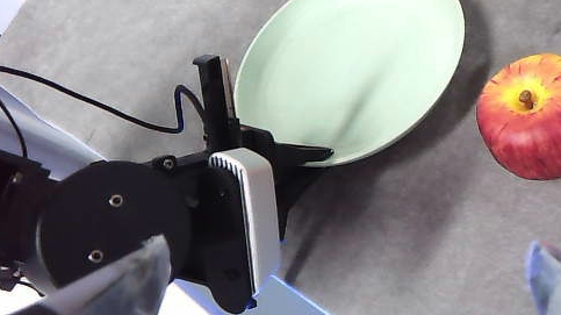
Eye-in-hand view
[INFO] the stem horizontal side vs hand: right
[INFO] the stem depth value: 11.9 inches
